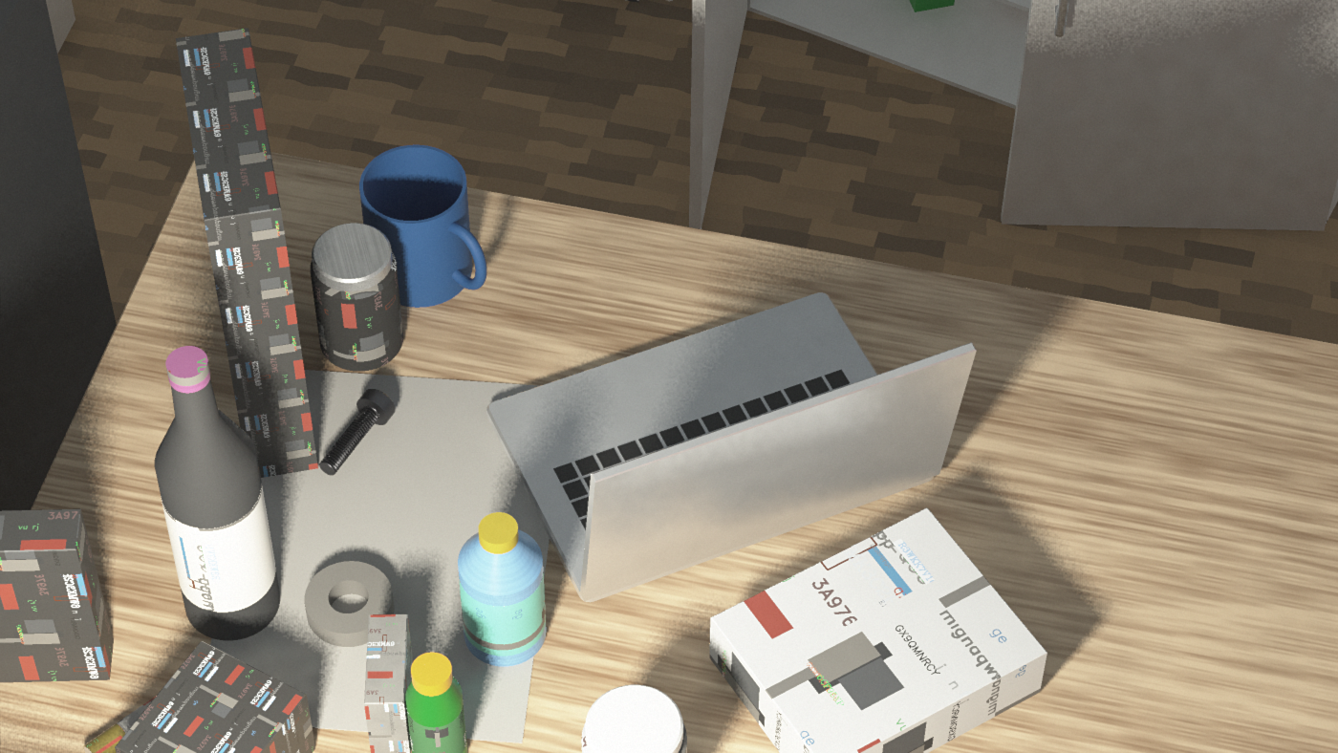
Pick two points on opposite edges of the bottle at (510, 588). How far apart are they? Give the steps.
Real size ≈ 6.3 cm
Opposite edges: (460, 592), (542, 586)
Size in the image = √((542 − 460)² + (592 − 586)²) = 82 px
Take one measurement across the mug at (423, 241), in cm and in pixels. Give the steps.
Real size ≈ 13.8 cm
Opposite edges: (402, 147), (438, 303)
Size in the image = √((438 − 402)² + (303 − 147)²) = 160 px
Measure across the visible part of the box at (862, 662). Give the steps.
Real size ≈ 21.3 cm
Opposite edges: (754, 718), (997, 594)
Size in the image = √((997 − 754)² + (718 − 594)²) = 273 px
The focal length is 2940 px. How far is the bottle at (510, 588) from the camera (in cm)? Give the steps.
Distance from the camera = focal length × real size ÷ size in the image = 2940 × 6.3 ÷ 82 = 225.9 cm
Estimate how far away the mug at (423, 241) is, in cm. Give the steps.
Distance from the camera = focal length × real size ÷ size in the image = 2940 × 13.8 ÷ 160 = 253.6 cm
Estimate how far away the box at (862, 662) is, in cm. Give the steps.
Distance from the camera = focal length × real size ÷ size in the image = 2940 × 21.3 ÷ 273 = 229.4 cm
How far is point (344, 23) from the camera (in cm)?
366.6
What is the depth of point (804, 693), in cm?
223.0
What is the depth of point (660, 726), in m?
2.158
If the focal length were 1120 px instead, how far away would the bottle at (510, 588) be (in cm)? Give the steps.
Distance from the camera = focal length × real size ÷ size in the image = 1120 × 6.3 ÷ 82 = 86.0 cm
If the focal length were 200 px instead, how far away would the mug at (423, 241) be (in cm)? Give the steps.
Distance from the camera = focal length × real size ÷ size in the image = 200 × 13.8 ÷ 160 = 17.2 cm
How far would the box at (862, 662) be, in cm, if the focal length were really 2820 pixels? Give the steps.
Distance from the camera = focal length × real size ÷ size in the image = 2820 × 21.3 ÷ 273 = 220.0 cm
